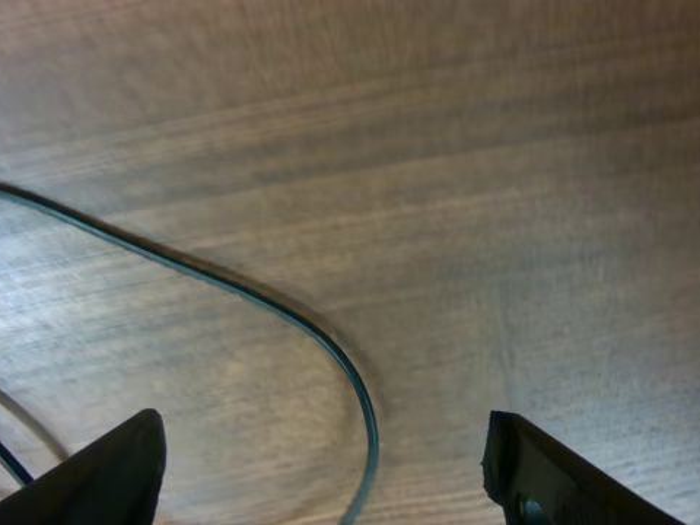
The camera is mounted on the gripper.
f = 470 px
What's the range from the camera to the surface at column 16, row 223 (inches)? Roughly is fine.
The camera is 6 in from the surface at column 16, row 223.
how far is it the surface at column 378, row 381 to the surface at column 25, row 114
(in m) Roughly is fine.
It comes to 0.14 m.
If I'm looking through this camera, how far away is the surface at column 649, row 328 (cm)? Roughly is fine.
Roughly 17 cm.
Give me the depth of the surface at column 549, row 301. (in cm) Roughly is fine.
It's 16 cm away.
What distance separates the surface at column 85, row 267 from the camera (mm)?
It's about 146 mm away.
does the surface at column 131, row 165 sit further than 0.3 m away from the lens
Nope.
